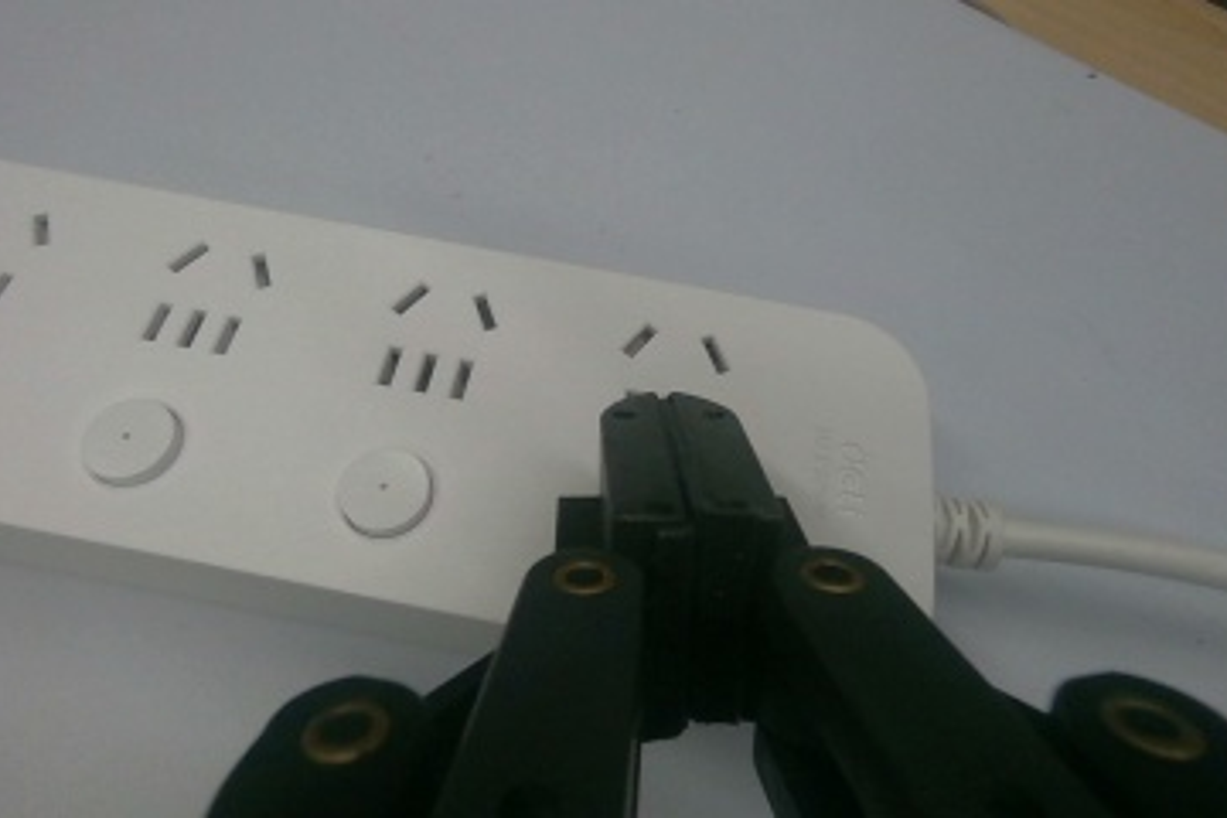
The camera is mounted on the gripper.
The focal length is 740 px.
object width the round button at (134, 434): 1.5 cm
